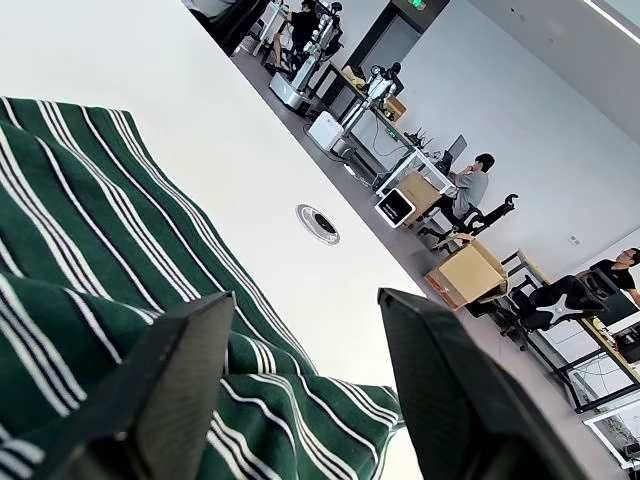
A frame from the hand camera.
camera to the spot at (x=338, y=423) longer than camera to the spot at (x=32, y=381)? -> Yes.
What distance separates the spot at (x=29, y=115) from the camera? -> ~172 millimetres.
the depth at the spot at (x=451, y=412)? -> ~59 millimetres.
